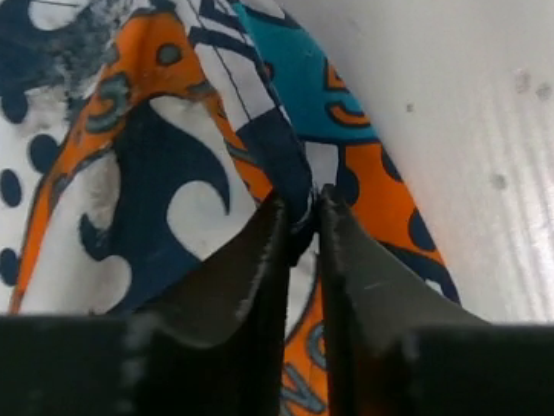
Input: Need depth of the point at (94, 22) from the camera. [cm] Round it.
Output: 20
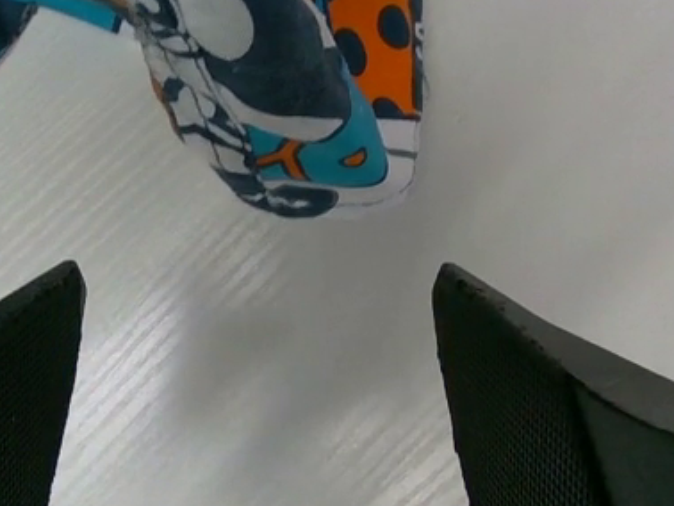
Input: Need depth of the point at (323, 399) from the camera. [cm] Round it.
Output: 23
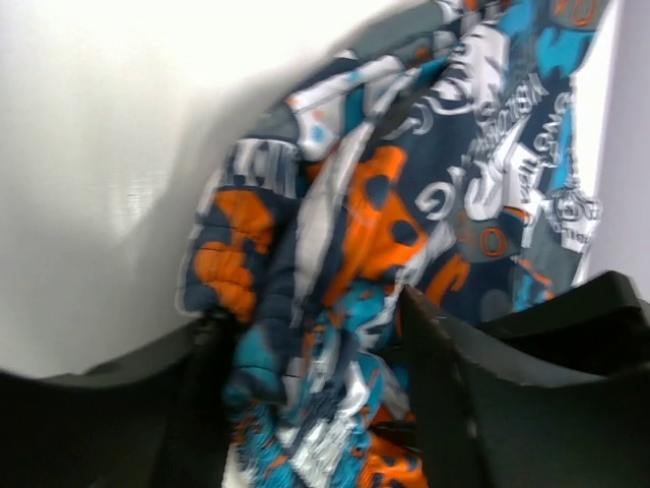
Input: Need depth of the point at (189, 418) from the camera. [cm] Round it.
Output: 8
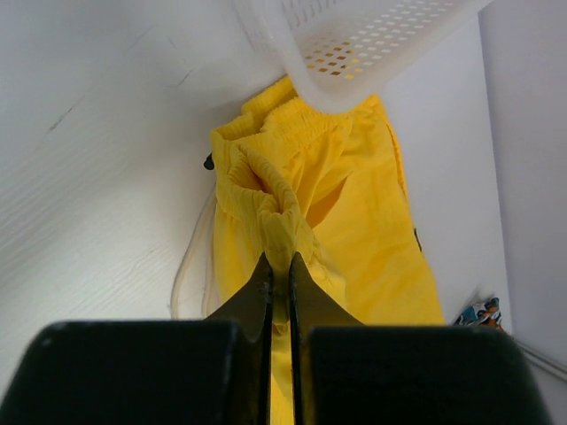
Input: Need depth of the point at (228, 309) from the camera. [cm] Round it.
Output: 9
